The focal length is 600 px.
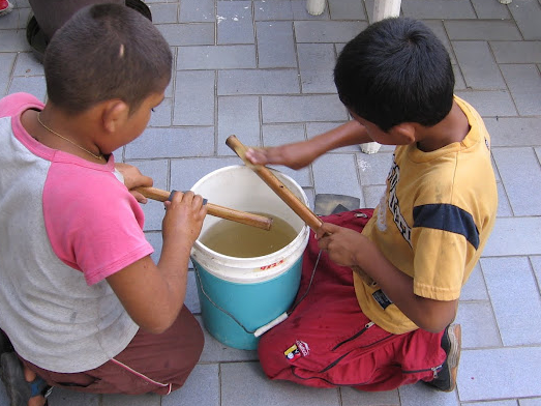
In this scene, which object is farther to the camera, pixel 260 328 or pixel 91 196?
pixel 260 328

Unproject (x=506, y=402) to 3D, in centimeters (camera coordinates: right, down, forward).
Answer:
(84, 71, 212)

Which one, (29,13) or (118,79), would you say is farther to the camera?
(29,13)

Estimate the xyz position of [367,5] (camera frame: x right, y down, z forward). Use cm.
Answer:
(60, -121, 371)

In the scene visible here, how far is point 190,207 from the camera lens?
165 centimetres

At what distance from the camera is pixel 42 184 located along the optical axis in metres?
1.36

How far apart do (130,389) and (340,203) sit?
1172mm

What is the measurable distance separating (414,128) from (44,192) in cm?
87

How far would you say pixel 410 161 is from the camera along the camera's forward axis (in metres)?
1.63

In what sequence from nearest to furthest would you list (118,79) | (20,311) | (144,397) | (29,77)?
(118,79) < (20,311) < (144,397) < (29,77)

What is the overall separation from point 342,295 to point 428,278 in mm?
632

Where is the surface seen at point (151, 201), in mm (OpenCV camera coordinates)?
(-537, -7, 2744)

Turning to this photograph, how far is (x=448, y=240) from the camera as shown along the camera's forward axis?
1.45 meters

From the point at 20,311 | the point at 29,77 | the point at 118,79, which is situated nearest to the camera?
the point at 118,79

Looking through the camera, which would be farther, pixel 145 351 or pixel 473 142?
pixel 145 351

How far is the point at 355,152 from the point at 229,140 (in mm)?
1144

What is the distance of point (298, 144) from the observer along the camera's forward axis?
1981 millimetres

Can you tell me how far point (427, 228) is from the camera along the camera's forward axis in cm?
147

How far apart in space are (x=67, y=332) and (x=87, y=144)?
0.59 metres

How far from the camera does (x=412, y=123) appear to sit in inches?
57.3

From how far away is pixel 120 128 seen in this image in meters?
1.41

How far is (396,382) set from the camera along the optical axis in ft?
6.73

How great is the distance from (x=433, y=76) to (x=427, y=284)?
1.65 feet
